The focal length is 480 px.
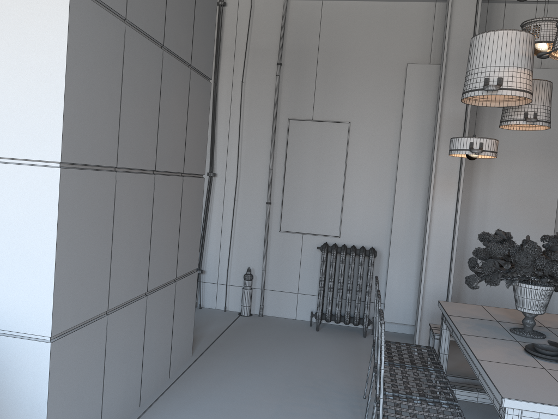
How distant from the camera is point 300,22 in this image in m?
5.60

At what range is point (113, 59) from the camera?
2585 millimetres

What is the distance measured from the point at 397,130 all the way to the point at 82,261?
3975mm

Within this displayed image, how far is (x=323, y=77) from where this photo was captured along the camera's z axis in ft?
18.3

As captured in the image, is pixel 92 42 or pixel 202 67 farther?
pixel 202 67

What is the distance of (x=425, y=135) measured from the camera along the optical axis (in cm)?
524

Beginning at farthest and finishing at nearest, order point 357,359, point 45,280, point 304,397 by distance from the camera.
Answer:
point 357,359 > point 304,397 > point 45,280

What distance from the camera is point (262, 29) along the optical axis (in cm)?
568

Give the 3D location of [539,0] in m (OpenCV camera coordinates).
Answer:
(2.74, -2.19, 5.08)

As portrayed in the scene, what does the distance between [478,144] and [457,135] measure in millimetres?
1540

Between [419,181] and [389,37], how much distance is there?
1.65 m

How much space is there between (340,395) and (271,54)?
3818 mm

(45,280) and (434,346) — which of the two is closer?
(45,280)

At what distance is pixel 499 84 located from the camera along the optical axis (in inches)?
112

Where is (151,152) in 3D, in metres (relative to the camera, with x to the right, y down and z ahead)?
(-0.83, -0.37, 3.13)

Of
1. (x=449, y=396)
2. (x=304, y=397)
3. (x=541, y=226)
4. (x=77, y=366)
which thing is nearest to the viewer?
(x=77, y=366)

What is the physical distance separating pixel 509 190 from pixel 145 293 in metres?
3.90

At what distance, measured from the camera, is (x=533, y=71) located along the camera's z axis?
503 centimetres

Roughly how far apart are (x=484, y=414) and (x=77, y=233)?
316 centimetres

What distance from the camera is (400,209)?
5319 mm

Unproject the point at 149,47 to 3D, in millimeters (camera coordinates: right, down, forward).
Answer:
(-798, -999, 2979)

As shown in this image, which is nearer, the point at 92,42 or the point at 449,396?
the point at 92,42

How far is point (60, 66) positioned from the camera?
7.21ft
